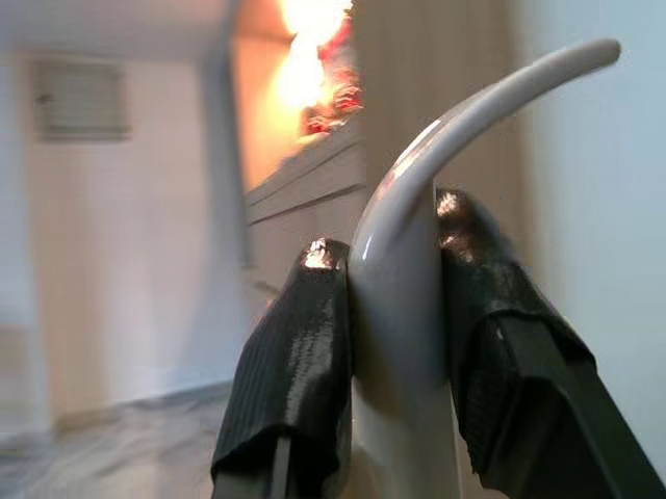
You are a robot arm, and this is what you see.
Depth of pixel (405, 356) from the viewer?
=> The depth is 0.076 m.
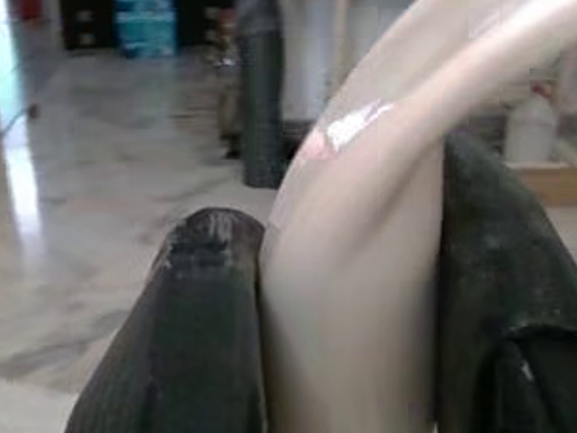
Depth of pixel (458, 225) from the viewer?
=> The depth is 0.078 m.
